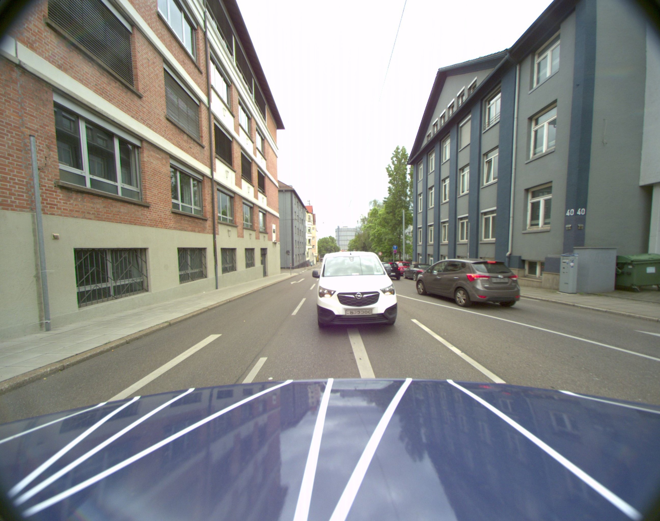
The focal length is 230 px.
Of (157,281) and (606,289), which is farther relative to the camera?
(606,289)

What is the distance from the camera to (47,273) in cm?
529

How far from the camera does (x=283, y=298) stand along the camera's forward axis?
10.8m

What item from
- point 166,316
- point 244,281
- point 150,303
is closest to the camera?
point 166,316

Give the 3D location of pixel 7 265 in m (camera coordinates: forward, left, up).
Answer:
(4.64, 6.48, -0.06)

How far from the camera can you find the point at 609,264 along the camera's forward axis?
930cm

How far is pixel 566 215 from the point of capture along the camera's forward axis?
33.4ft

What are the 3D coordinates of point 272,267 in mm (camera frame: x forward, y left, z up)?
(25355, 6392, -481)

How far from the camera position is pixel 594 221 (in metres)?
9.88

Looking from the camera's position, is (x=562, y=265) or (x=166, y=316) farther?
(x=562, y=265)

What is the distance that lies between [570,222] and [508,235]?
3.59m

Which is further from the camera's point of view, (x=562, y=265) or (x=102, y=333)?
(x=562, y=265)

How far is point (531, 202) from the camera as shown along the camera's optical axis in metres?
12.5

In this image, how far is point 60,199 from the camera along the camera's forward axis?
558cm

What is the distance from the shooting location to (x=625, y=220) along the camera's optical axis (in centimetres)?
988

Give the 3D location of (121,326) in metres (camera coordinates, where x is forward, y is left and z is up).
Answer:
(6.06, 5.48, -1.67)

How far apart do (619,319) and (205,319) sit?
482 inches

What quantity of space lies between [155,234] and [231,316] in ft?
14.3

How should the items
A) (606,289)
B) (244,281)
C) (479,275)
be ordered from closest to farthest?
(479,275) → (606,289) → (244,281)

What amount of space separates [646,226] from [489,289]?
32.7 feet

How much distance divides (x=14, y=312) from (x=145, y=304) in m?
3.27

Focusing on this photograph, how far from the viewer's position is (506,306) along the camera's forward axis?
6071mm

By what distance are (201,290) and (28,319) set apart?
6.46 metres
